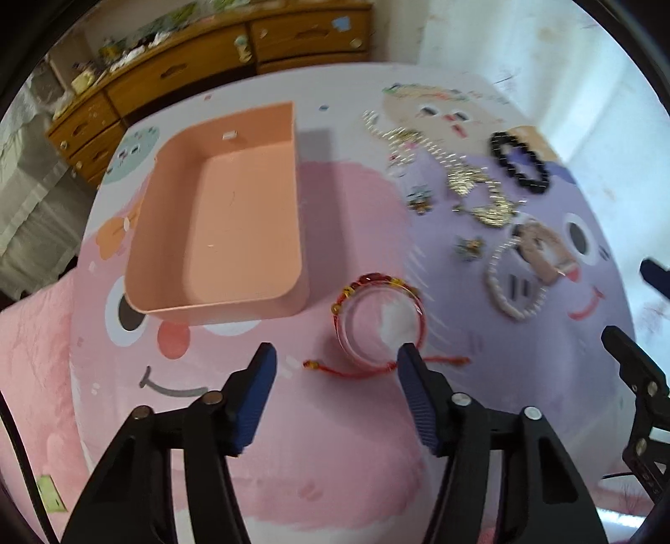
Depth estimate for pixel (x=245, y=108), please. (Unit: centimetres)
Pixel (x=245, y=108) sits 25.9 cm from the camera.
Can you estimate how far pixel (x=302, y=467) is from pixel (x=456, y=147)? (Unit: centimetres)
Pixel (x=456, y=147) and pixel (x=302, y=467) are 31.8 cm apart.
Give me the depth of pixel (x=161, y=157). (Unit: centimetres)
Seen from the camera, pixel (x=161, y=157) lies at a depth of 17.4 cm.
